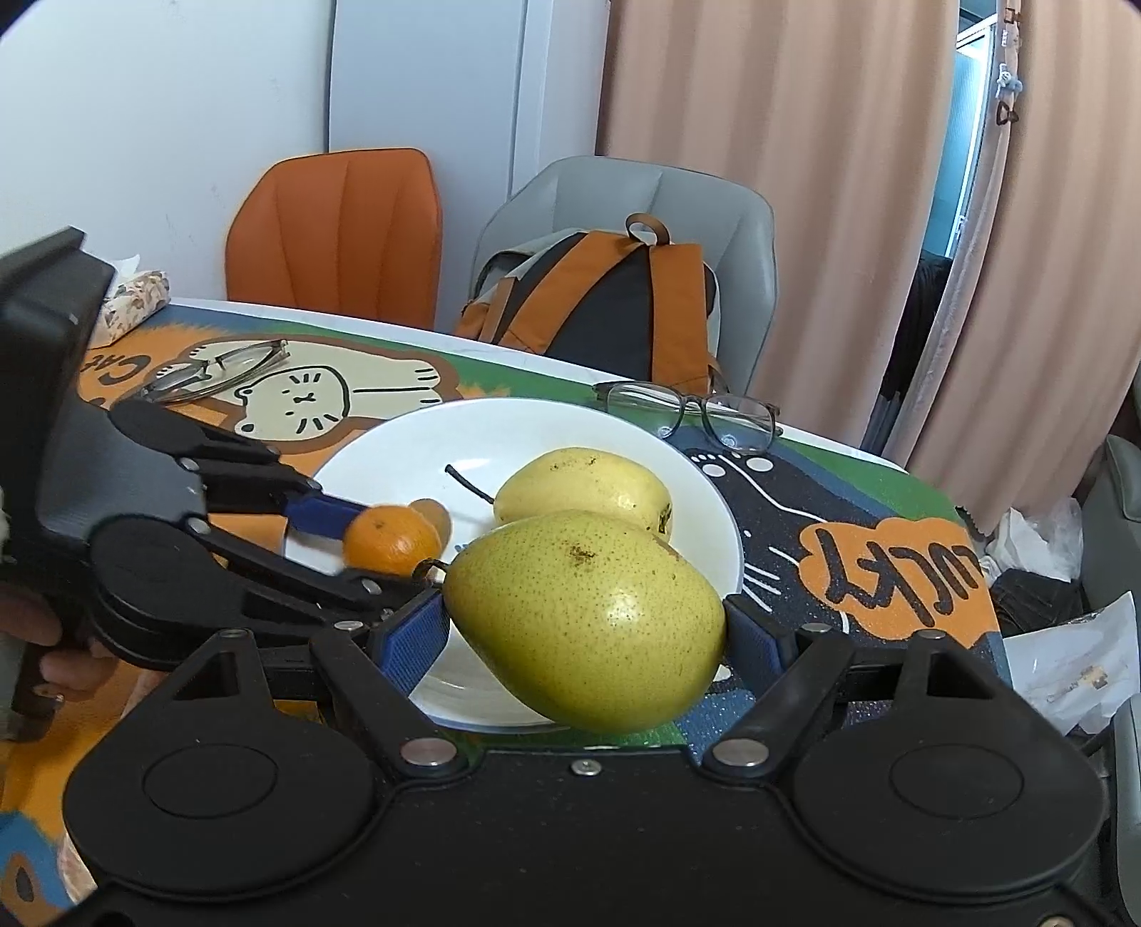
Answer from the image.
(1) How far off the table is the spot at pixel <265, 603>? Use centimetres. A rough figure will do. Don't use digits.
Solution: nine centimetres
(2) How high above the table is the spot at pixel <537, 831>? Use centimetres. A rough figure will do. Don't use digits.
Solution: fourteen centimetres
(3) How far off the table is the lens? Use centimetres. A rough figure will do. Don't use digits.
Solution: twenty centimetres
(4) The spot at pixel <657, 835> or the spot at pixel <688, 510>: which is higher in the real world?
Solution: the spot at pixel <657, 835>
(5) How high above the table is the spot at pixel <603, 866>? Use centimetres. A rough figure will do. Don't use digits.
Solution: fourteen centimetres
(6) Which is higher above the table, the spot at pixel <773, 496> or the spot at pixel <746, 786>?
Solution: the spot at pixel <746, 786>
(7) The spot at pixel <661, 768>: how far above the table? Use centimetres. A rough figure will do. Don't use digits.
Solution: fourteen centimetres
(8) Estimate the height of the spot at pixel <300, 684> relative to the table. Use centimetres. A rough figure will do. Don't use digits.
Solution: twelve centimetres
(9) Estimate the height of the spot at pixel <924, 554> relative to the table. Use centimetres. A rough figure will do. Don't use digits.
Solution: zero centimetres
